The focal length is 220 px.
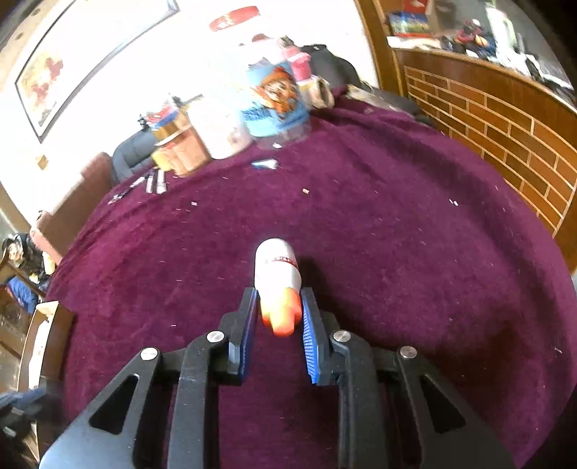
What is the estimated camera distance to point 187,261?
0.682ft

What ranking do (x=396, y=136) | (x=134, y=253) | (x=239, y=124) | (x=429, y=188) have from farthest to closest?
1. (x=239, y=124)
2. (x=134, y=253)
3. (x=396, y=136)
4. (x=429, y=188)

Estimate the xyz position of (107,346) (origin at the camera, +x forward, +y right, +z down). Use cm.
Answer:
(16.4, -18.2, 11.7)

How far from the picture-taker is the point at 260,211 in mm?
220

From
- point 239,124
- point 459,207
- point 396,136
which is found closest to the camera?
point 459,207

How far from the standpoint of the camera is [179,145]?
1.071 feet

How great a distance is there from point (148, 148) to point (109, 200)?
89.8 cm

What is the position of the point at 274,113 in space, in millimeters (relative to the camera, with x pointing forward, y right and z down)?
(266, -4, -165)

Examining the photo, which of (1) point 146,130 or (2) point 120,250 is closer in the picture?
(2) point 120,250

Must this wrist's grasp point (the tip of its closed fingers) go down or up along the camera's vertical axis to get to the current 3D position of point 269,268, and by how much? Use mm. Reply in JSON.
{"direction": "up", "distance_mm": 19}

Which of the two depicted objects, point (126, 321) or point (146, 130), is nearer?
point (126, 321)

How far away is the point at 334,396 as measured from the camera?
9.3cm

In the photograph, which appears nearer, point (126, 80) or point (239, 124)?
point (239, 124)

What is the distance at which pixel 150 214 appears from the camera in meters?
0.321

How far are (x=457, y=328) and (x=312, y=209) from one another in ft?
0.497

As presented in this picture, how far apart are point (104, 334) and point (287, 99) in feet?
1.218

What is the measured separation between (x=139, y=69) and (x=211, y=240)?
1651 millimetres

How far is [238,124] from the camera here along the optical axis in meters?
0.321

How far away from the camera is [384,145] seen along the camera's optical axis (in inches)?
8.42

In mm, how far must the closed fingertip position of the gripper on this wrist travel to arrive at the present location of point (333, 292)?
36

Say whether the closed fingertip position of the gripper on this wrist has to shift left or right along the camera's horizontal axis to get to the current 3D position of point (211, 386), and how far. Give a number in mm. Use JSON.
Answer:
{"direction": "left", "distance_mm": 20}

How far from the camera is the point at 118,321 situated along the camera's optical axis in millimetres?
183

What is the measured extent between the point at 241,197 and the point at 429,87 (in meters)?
0.964

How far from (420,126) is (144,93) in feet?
5.530

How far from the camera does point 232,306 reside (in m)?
0.156

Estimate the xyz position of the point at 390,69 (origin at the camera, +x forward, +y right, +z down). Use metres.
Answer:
(0.907, 0.664, -0.984)

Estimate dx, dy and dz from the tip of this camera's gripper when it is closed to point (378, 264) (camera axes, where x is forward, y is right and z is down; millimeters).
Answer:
(9, 67, -18)
